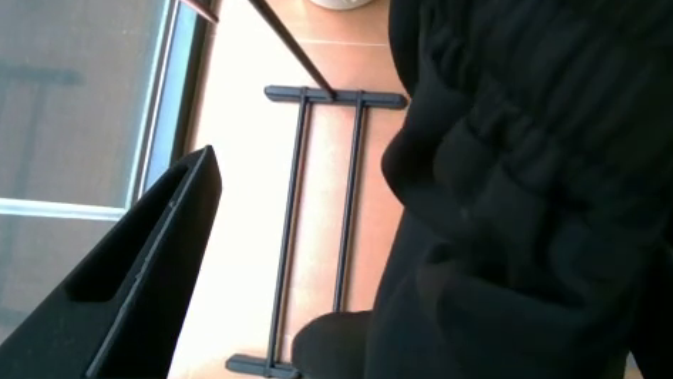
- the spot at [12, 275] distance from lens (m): 1.046
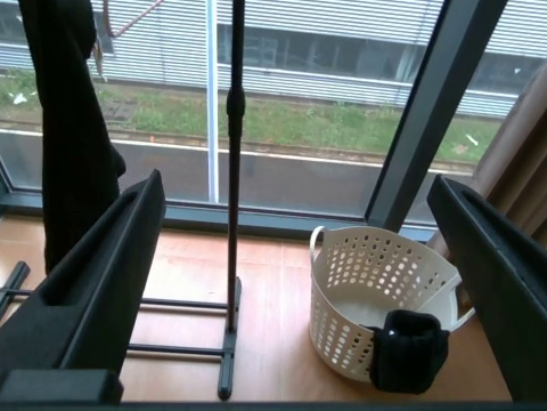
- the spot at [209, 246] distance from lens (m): 1.522
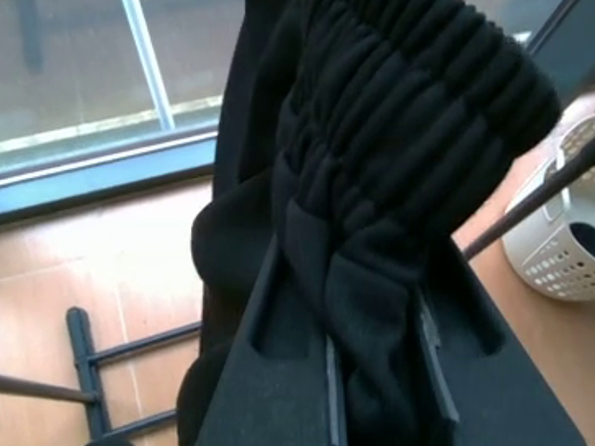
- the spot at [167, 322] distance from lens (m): 1.261
